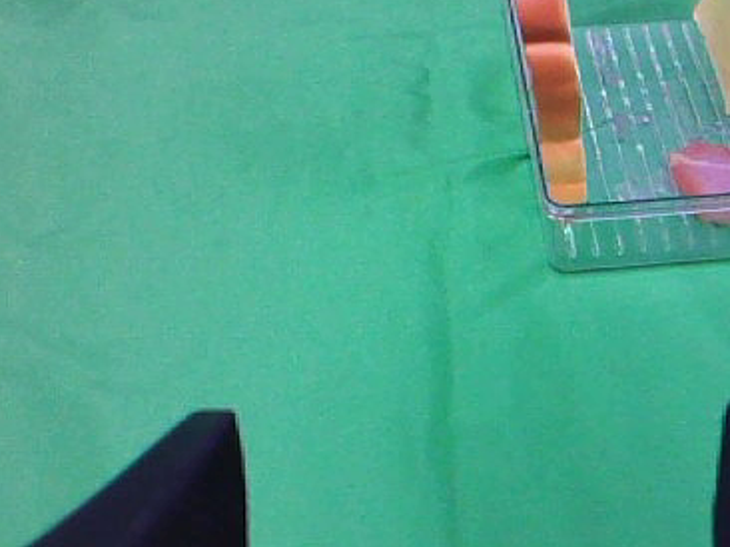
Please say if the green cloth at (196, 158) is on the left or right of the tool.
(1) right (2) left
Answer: 2
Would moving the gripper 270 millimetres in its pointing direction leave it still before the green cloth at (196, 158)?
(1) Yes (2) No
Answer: 1
